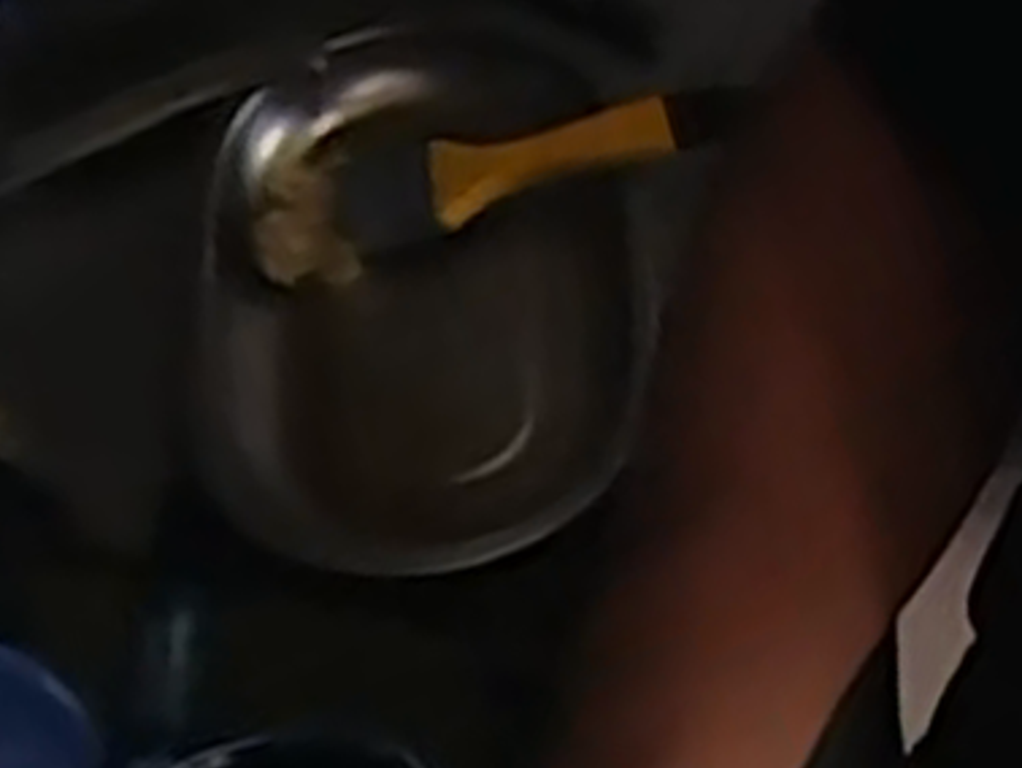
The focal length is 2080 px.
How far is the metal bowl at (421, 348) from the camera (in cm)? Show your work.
Edges: (403, 29), (403, 580)
Actual size ≈ 18.7 cm
Apparent size = 580 - 29 = 551 px
Depth = focal length × actual size / apparent size = 2080 × 18.7 / 551 = 70.6 cm
